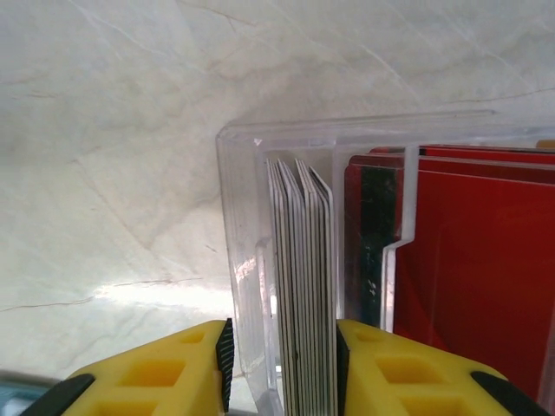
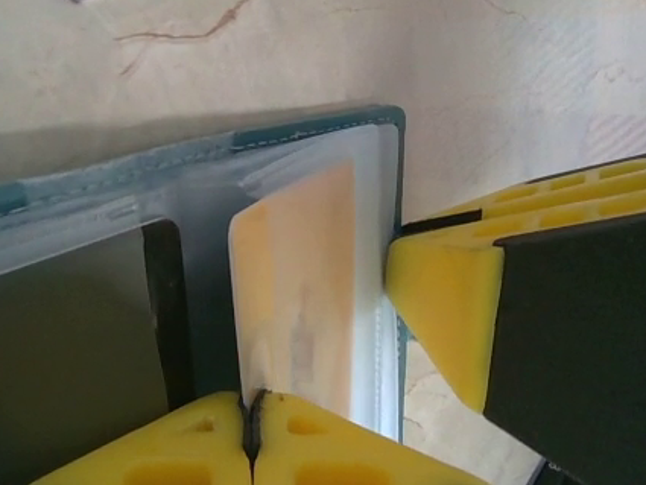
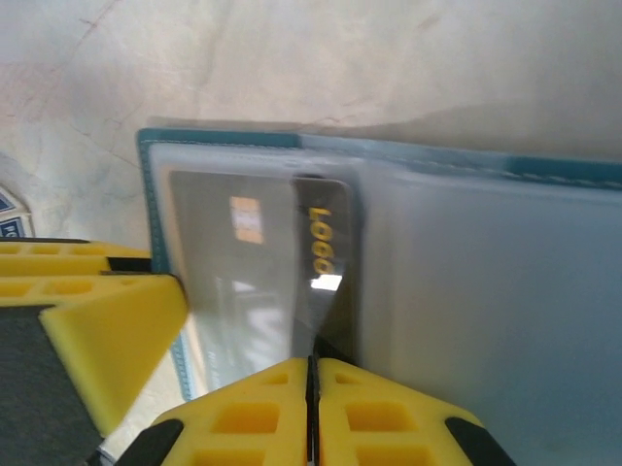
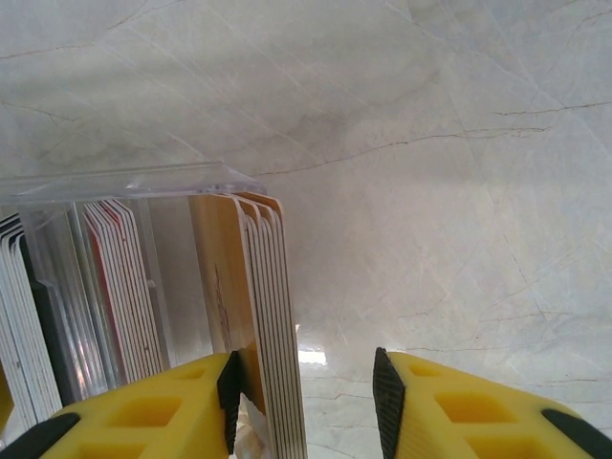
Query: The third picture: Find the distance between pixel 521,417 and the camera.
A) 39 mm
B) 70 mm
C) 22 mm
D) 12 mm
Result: B)
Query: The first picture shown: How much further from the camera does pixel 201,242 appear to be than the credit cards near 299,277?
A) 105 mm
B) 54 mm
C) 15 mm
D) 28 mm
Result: B)
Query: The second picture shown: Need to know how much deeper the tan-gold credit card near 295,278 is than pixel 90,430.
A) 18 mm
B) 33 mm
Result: B)
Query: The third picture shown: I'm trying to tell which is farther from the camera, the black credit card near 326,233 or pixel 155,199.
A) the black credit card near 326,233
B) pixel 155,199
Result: B)
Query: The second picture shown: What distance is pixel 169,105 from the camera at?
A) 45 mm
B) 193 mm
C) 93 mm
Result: C)
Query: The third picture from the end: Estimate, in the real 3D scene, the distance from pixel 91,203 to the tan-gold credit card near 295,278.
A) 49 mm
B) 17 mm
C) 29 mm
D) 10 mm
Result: A)
